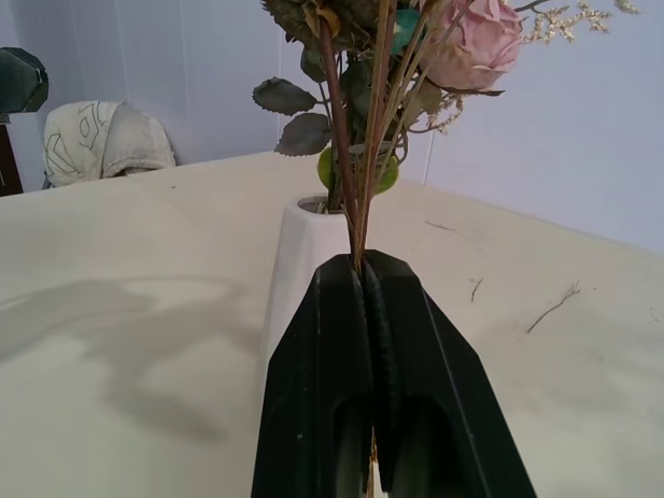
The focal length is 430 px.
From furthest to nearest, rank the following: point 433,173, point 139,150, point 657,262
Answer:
point 139,150 > point 433,173 > point 657,262

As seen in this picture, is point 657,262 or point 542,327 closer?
point 542,327

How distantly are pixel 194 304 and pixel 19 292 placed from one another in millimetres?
152

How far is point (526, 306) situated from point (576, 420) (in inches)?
5.80

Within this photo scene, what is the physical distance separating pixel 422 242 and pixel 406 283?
19.28 inches

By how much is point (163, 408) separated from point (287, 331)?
0.25 m

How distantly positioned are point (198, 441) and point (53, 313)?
7.33 inches

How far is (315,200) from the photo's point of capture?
236 millimetres

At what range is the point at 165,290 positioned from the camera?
38.8cm

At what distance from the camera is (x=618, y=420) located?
303mm

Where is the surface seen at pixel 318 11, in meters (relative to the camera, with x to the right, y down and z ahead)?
(-0.004, -0.063, 0.112)

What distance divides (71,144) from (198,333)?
103.5 cm

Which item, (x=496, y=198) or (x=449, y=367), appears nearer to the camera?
(x=449, y=367)

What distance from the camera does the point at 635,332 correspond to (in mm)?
404

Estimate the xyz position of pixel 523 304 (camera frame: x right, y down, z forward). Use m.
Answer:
(0.193, 0.056, 0.432)

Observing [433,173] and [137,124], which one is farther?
[137,124]

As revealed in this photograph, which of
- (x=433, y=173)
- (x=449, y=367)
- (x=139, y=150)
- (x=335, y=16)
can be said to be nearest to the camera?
(x=449, y=367)

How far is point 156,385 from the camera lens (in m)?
0.29

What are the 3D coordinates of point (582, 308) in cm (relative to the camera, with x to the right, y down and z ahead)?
(25.5, 6.0, 43.5)

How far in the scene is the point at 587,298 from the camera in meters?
0.46

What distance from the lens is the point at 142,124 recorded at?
112.0cm

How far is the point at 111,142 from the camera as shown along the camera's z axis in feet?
3.55

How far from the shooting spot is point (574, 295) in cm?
46.0
